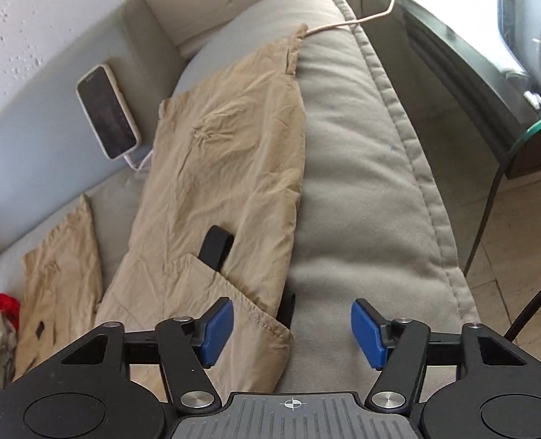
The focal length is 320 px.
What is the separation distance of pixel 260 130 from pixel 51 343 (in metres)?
0.418

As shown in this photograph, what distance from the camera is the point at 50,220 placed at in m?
0.594

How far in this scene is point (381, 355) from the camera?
88 mm

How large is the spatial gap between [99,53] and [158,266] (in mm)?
405

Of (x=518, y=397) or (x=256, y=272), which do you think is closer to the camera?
(x=518, y=397)

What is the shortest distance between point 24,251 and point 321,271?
73.7 centimetres

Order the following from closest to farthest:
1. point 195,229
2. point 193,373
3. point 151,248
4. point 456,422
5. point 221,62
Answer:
point 456,422 < point 193,373 < point 195,229 < point 151,248 < point 221,62

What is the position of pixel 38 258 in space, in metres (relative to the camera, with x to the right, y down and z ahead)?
(-0.471, 0.070, 0.527)

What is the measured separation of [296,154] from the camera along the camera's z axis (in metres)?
0.207

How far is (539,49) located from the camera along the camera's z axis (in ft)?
0.831

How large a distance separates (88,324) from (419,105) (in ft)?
1.897

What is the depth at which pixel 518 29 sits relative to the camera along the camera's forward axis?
28.4 centimetres

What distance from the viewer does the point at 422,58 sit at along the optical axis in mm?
410

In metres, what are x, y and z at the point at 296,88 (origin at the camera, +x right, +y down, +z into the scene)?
(0.019, -0.103, 0.238)

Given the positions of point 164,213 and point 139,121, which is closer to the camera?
point 164,213

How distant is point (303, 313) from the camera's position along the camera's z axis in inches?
7.12

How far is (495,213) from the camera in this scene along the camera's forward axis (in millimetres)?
583

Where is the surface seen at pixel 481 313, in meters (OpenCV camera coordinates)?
(0.399, 0.177, 0.501)

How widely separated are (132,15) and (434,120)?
20.53 inches

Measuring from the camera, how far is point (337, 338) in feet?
0.546

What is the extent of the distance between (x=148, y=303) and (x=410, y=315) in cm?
21.2

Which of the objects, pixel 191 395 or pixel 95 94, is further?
pixel 95 94

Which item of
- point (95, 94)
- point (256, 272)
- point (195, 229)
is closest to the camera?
point (256, 272)
